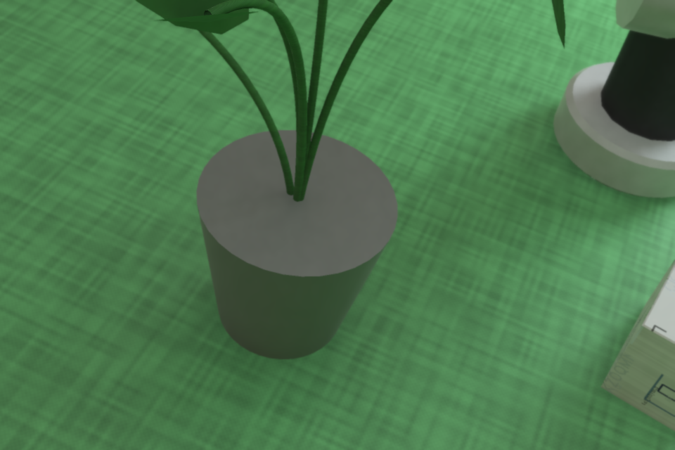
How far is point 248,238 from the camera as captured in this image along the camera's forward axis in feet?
1.41

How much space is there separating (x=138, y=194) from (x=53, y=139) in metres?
0.07

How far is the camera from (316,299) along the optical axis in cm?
44.0

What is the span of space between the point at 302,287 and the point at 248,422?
8.7 centimetres

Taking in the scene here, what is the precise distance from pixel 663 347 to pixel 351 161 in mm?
190

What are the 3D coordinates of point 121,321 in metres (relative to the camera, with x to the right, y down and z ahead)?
(-0.119, 0.054, 0.496)

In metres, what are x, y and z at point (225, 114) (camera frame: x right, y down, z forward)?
(-0.078, -0.077, 0.625)

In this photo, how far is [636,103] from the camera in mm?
607

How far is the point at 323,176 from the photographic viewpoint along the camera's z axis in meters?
0.47

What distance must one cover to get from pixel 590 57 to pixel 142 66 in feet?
1.19

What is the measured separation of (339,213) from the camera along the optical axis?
0.45 metres

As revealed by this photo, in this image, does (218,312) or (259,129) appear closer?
(218,312)

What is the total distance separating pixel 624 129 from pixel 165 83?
12.73 inches

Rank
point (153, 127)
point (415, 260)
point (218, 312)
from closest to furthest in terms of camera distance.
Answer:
1. point (218, 312)
2. point (415, 260)
3. point (153, 127)

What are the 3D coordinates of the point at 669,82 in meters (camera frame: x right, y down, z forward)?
(0.216, -0.093, 0.586)

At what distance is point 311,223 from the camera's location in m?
0.44

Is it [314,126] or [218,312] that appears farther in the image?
[314,126]

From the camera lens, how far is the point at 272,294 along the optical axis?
1.427 feet

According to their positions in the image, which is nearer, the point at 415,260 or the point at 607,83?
the point at 415,260

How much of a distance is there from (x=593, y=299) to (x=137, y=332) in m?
0.28

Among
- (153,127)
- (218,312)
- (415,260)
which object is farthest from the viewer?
(153,127)

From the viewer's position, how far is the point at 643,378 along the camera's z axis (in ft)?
1.61

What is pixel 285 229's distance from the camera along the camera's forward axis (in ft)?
1.43
